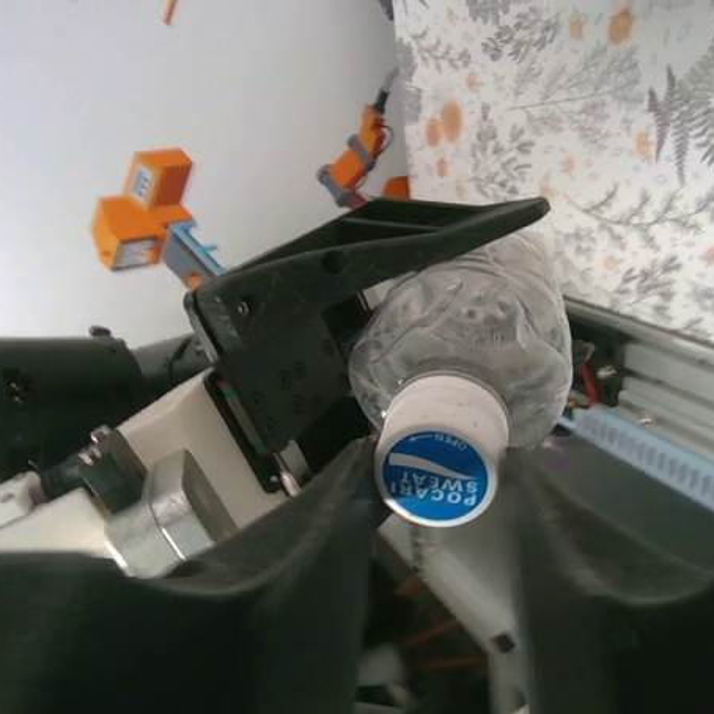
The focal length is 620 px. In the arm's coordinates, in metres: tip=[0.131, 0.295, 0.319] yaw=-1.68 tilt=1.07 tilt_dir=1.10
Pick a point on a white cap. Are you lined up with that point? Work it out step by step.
White cap: pixel (441, 460)
Where the gripper would land if it went straight down: right of the image
Error right in the image ~ 0.010 m (measured parallel to the ground, though from here the point appears left of the landing spot)
Error up in the image ~ 0.008 m
Image right, in the arm's axes = (cos(yaw), sin(yaw)) = (cos(-1.68), sin(-1.68)) = (-0.109, -0.994)
Image up, in the arm's axes = (-sin(yaw), cos(yaw)) = (0.994, -0.109)
Move = error right * image right + error up * image up = 0.010 * (-0.109, -0.994) + 0.008 * (0.994, -0.109) = (0.007, -0.011) m
Goal = tip + move = (0.131, 0.295) + (0.007, -0.011) = (0.138, 0.284) m
Distance to move = sqrt(0.007**2 + (-0.011)**2) = 0.013 m
Lined up (within 0.02 m)? 0.013 < 0.02, so yes
